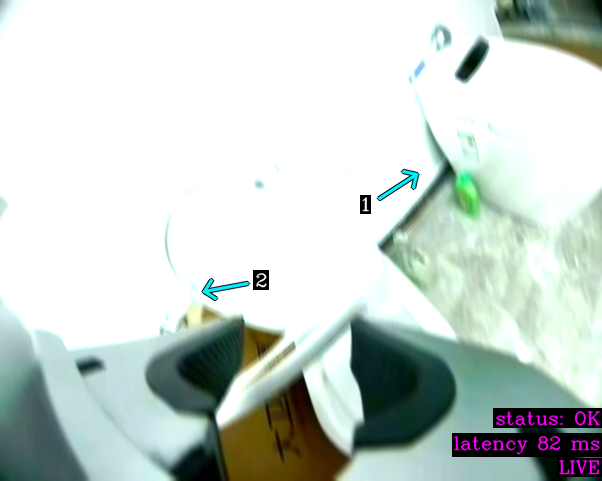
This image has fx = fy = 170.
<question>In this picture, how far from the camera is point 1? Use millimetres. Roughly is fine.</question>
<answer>Roughly 635 mm.</answer>
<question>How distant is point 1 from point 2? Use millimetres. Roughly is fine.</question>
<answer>Roughly 862 mm.</answer>
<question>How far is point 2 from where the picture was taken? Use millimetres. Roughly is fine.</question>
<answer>Roughly 361 mm.</answer>
